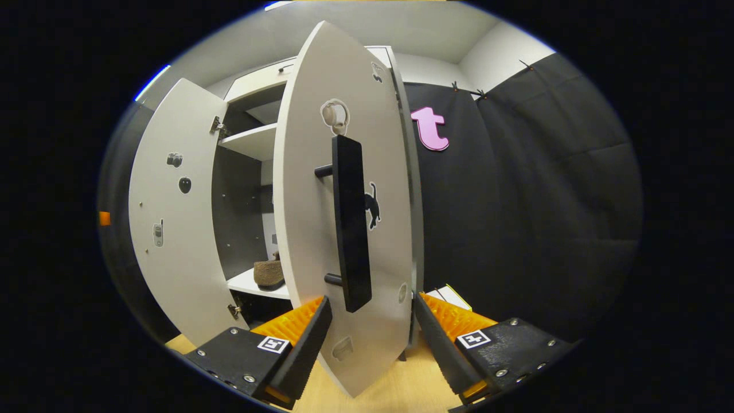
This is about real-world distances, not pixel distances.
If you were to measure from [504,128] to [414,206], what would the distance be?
98.8cm

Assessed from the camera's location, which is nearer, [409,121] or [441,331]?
[441,331]

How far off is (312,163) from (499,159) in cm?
111.2

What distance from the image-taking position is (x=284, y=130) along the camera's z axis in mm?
126

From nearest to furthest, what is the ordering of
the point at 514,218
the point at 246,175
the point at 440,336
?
the point at 440,336 → the point at 246,175 → the point at 514,218

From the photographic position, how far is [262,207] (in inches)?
27.51

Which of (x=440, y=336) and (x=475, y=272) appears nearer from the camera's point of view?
(x=440, y=336)

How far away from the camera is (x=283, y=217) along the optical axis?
12.6cm

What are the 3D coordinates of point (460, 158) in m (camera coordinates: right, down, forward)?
(0.501, -0.326, 0.873)

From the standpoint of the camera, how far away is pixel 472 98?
88.1cm

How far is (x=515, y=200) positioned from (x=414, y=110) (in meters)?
0.797

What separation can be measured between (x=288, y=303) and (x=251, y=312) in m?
0.178

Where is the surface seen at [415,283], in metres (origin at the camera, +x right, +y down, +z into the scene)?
(0.100, 0.173, 0.352)

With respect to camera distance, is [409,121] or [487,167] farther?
[487,167]

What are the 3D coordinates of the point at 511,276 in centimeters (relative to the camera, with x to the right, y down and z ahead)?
(82.1, 42.4, 75.6)

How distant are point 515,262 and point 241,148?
4.556 feet

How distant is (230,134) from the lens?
431 millimetres

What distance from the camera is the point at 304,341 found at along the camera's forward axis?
7.7 centimetres

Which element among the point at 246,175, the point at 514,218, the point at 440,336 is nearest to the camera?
the point at 440,336

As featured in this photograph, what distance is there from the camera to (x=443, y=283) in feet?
2.844

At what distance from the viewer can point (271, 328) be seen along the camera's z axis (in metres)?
0.083

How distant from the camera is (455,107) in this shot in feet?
2.881

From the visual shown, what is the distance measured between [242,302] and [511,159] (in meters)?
1.431
